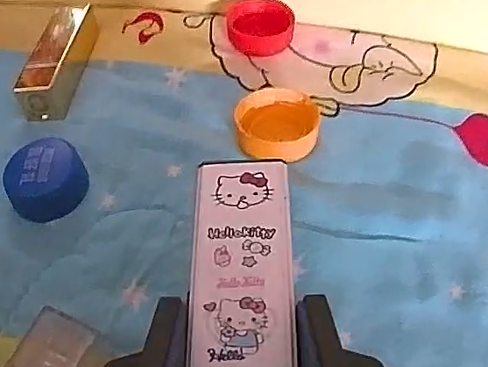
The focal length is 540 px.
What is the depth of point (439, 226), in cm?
17.2
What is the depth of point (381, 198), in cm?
18.0
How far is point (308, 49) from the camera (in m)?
0.234
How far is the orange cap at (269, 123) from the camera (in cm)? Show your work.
True span ~ 3.1 cm
Edges: (233, 119), (319, 129)
Span in pixels = sqrt((319 - 233)**2 + (129 - 119)**2) = 87 px
Distance from the camera = focal length * true span / span in pixels = 540 * 3.1 / 87 = 19.2 cm
